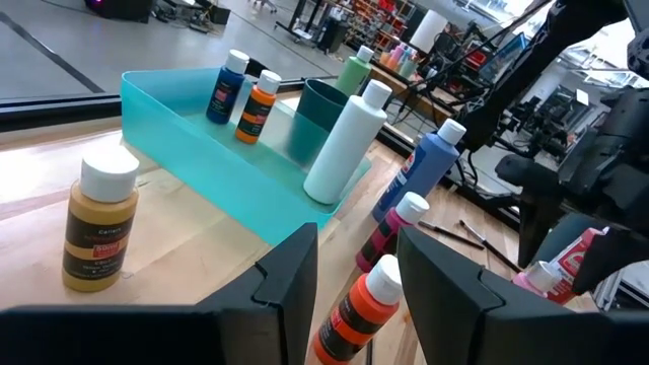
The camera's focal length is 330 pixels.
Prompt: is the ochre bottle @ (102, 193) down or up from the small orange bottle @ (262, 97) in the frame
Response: down

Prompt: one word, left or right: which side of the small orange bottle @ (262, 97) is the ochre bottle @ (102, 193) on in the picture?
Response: left

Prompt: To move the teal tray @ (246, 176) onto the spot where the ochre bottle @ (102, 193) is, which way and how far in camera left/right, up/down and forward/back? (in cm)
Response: left by 5, down by 1, back by 13

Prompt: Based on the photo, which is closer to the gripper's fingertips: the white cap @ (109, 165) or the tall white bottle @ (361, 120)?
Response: white cap

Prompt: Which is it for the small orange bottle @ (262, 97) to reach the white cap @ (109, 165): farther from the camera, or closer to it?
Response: closer

